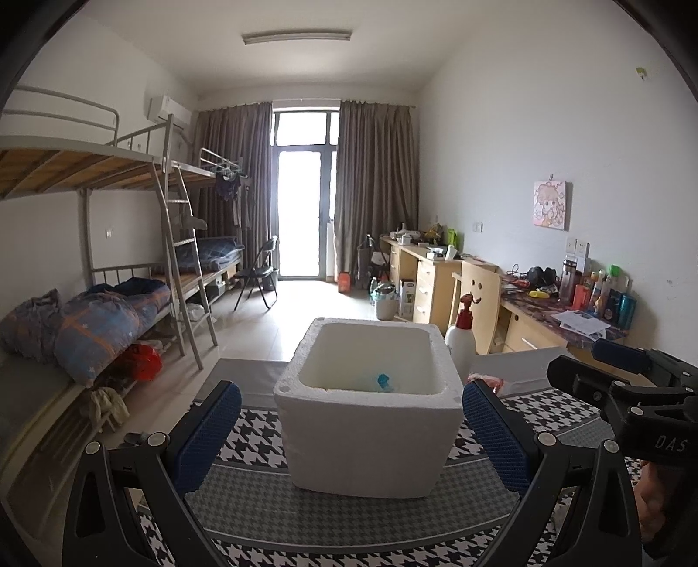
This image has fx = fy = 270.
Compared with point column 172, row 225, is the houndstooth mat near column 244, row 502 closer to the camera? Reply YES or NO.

YES

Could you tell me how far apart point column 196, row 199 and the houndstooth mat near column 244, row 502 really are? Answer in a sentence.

The distance of point column 196, row 199 from the houndstooth mat near column 244, row 502 is about 406 cm.

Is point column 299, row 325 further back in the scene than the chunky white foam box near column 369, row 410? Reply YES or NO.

YES

